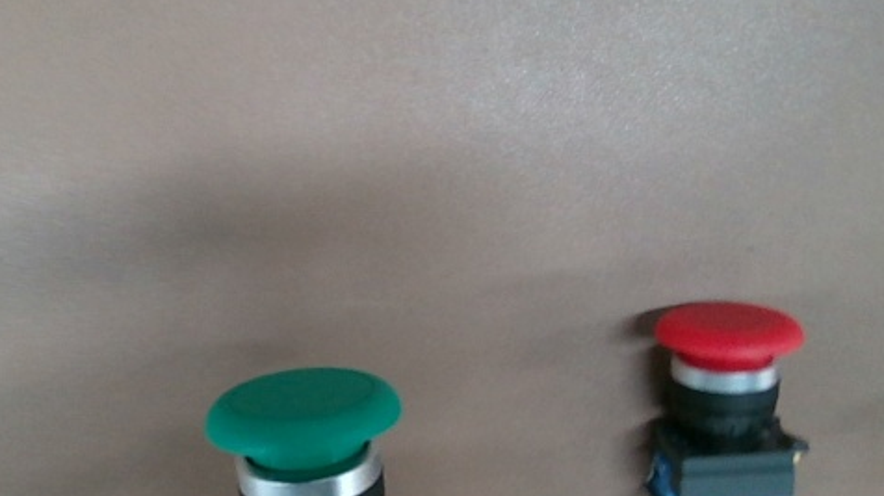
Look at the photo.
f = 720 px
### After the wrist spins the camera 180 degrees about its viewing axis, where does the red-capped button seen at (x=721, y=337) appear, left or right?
Left.

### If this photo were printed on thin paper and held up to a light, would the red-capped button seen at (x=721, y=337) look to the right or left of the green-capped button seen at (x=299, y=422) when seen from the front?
Right.

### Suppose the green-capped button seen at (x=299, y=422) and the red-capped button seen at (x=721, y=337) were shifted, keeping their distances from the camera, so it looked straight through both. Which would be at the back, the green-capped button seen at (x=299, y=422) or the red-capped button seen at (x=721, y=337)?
The red-capped button.

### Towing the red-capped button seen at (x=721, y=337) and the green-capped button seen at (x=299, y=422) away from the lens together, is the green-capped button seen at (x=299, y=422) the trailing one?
Yes.

